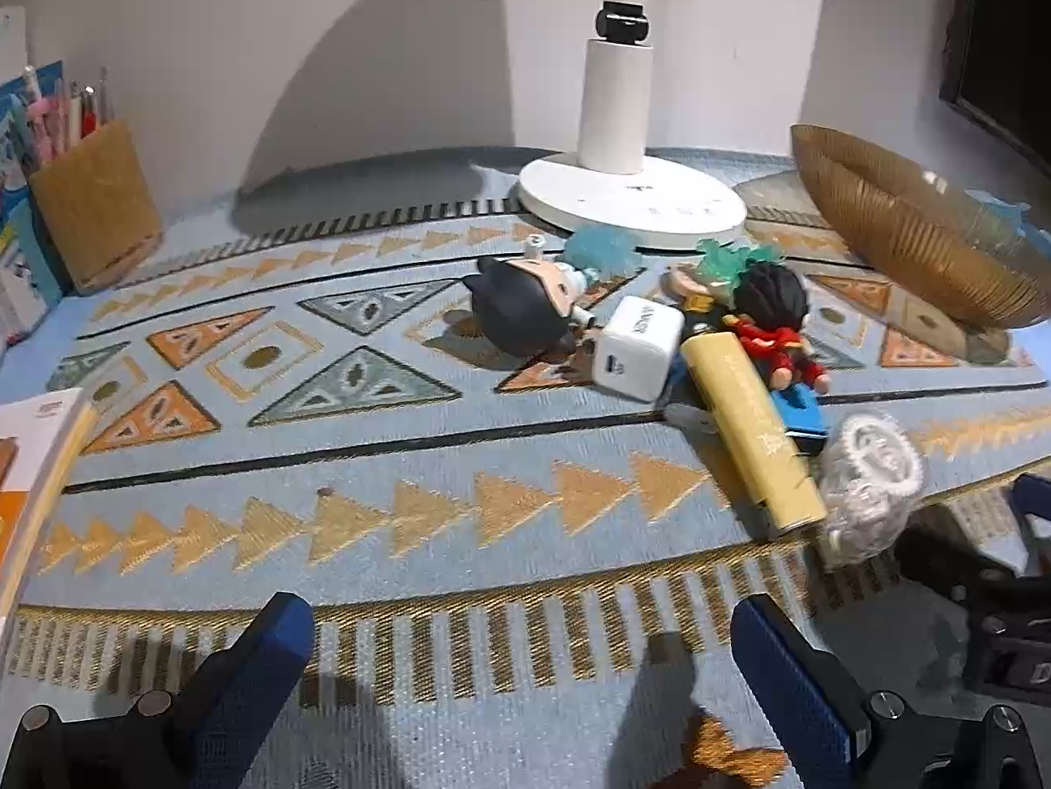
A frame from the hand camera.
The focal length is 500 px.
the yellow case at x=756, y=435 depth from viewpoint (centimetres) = 15
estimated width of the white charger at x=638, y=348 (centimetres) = 3
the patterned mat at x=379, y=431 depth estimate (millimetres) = 175
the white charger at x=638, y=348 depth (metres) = 0.17
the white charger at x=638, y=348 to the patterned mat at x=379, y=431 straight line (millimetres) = 97
